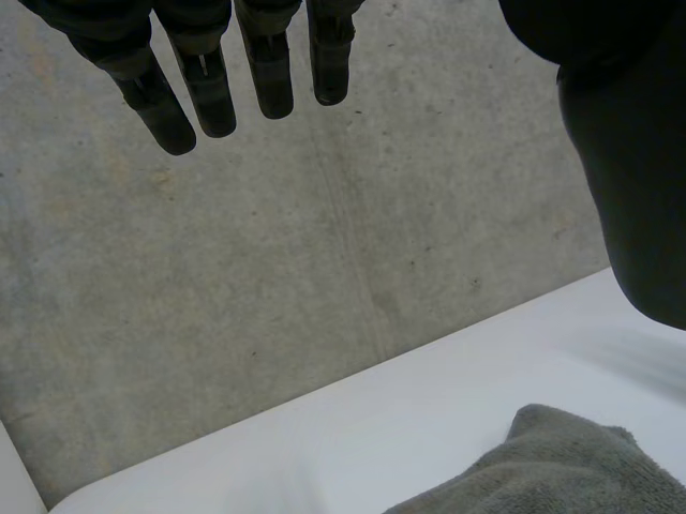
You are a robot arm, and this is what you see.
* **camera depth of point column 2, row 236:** 58 cm
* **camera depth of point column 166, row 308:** 65 cm
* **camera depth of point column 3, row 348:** 59 cm
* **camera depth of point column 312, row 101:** 67 cm
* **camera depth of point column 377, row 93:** 70 cm
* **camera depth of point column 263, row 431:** 65 cm
